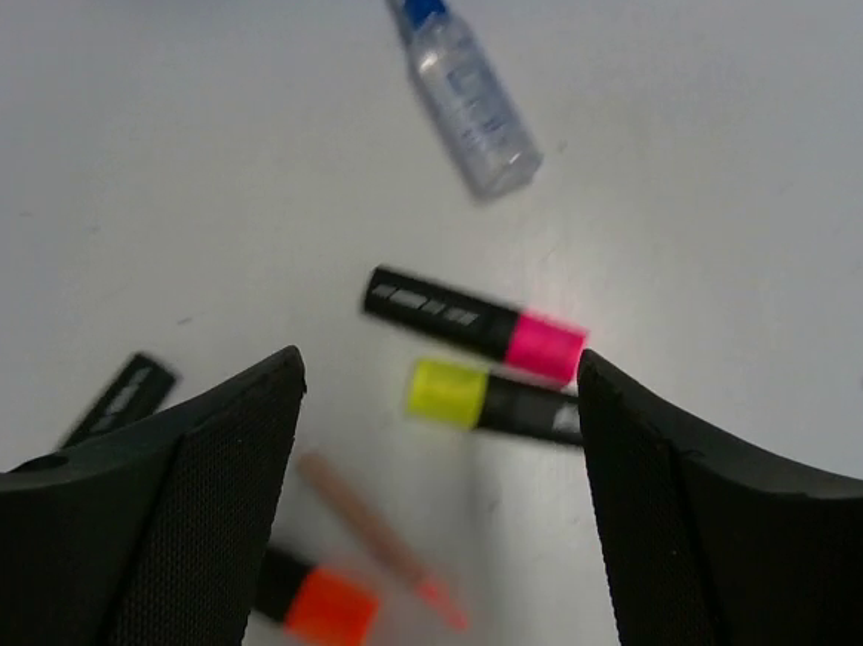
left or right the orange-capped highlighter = Left.
